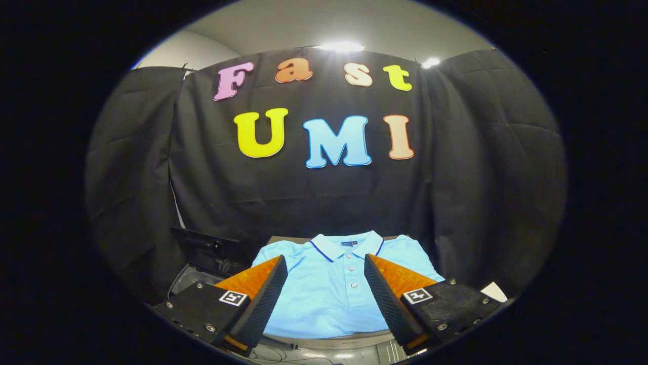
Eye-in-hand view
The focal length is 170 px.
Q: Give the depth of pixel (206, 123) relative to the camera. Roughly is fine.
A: 72 cm
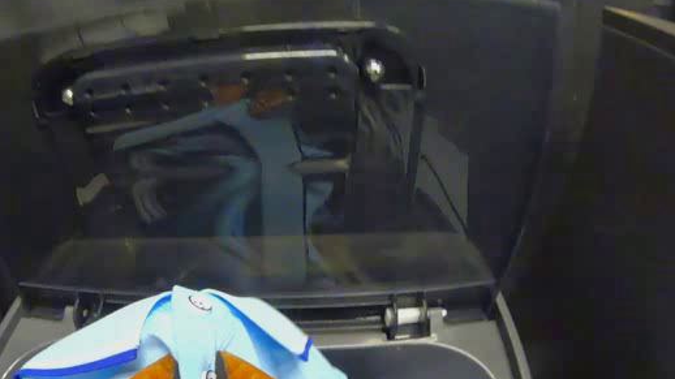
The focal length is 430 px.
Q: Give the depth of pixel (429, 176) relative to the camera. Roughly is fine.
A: 23 cm
